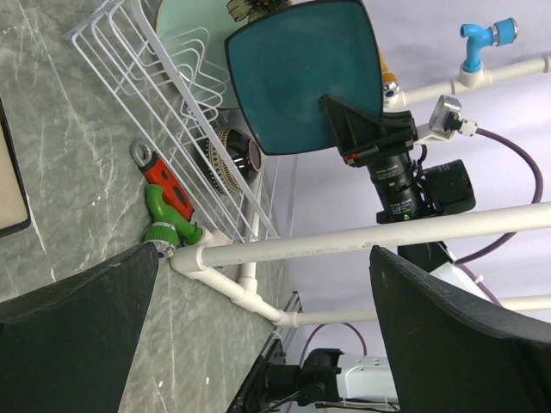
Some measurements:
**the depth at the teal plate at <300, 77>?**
~476 mm.

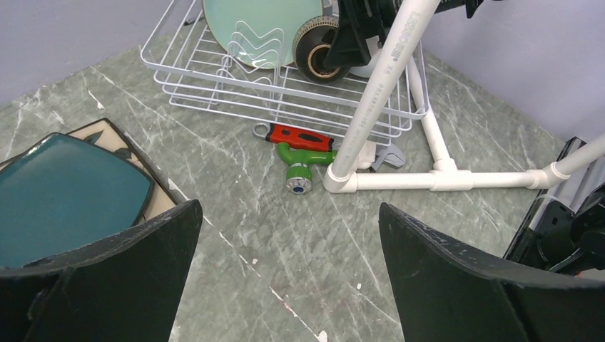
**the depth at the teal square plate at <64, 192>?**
~389 mm.

